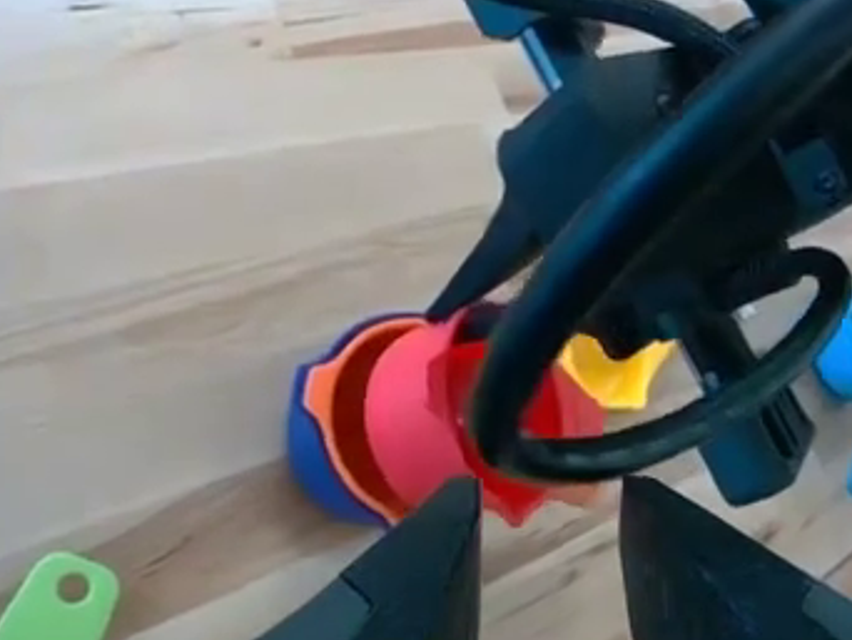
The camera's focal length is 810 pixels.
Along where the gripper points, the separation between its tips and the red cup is 16 cm.
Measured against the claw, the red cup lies left.
